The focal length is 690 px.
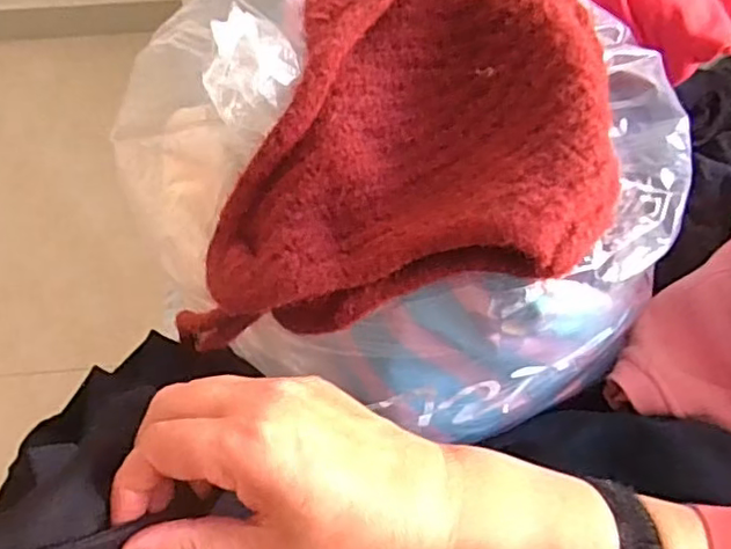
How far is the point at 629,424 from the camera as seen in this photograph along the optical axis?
487 mm

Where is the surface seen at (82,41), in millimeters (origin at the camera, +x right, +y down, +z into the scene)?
(-647, -534, 1527)

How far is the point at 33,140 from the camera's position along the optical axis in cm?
139.9

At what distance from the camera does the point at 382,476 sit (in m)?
0.265

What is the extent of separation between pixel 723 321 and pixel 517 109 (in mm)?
225

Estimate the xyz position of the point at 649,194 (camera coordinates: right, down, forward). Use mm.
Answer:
(169, -48, 423)

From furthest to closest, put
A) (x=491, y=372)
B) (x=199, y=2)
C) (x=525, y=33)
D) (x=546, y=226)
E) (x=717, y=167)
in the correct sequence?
(x=717, y=167), (x=199, y=2), (x=491, y=372), (x=525, y=33), (x=546, y=226)

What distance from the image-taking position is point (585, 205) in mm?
369

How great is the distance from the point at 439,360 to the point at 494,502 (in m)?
0.182

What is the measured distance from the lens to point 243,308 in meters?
0.423

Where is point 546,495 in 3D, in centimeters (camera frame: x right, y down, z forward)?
(7.5, 9.2, 29.2)

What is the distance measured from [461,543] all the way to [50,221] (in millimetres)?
1250

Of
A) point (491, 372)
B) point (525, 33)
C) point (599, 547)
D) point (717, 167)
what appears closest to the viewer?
point (599, 547)

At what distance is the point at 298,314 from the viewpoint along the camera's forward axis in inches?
17.33

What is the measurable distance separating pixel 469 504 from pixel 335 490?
5.7 centimetres

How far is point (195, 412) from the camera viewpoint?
0.900 feet

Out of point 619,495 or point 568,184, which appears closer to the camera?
point 619,495

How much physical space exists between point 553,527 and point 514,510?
0.017m

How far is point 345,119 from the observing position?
418mm

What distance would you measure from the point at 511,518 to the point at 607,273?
0.531 ft

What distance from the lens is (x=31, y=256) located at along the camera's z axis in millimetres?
1291

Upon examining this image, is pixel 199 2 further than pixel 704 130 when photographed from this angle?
No
